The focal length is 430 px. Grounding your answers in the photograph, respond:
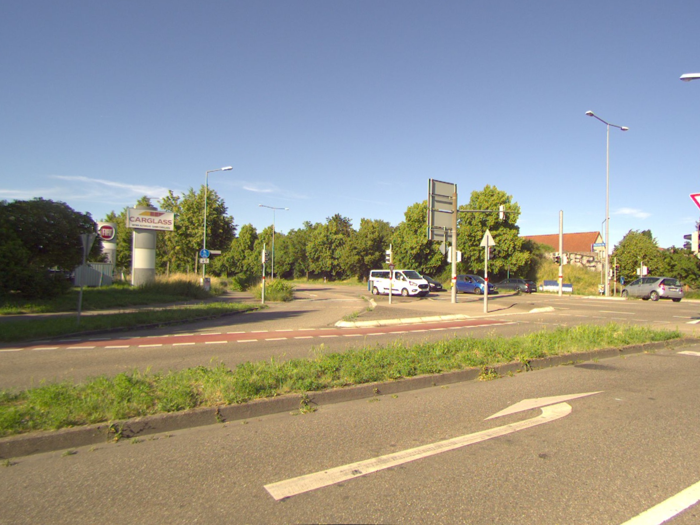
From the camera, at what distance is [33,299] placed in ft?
55.6

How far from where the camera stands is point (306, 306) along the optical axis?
20992mm

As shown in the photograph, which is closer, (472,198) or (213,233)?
(213,233)

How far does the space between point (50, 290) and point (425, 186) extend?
19.1 meters

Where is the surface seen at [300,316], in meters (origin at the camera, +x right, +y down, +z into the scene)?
(-1.89, 1.97, 16.40)

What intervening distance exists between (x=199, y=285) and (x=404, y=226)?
40.9 meters

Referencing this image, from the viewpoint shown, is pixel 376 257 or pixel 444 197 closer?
pixel 444 197

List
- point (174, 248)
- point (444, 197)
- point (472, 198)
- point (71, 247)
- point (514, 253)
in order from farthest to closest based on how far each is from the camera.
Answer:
point (472, 198) → point (514, 253) → point (174, 248) → point (444, 197) → point (71, 247)

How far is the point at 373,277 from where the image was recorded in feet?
111

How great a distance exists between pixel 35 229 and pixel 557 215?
32.9 m

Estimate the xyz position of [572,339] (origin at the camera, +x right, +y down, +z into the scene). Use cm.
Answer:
(450, 151, 873)

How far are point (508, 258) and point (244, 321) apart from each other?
44450mm

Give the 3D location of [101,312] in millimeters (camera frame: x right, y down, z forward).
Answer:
(-8664, 1669, 14940)

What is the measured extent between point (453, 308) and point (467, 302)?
296cm

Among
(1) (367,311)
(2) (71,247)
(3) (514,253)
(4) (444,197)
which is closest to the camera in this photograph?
(1) (367,311)

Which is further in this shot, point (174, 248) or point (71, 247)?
point (174, 248)

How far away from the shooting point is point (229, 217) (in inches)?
1385

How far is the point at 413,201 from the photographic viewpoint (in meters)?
63.9

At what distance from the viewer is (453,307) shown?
20.4m

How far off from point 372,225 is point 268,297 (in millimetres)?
46411

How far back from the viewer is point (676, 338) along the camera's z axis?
10.2 m

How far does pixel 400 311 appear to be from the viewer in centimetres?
1687

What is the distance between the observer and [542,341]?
334 inches
